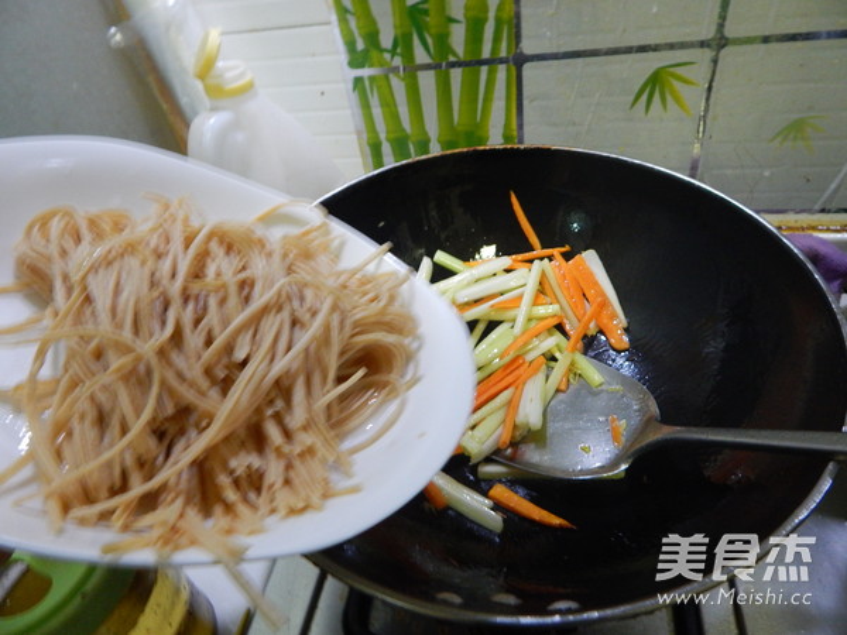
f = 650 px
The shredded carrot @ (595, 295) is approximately 0.4in in width.
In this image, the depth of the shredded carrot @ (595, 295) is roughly 13.6in.
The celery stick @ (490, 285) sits 13.9in from the camera.
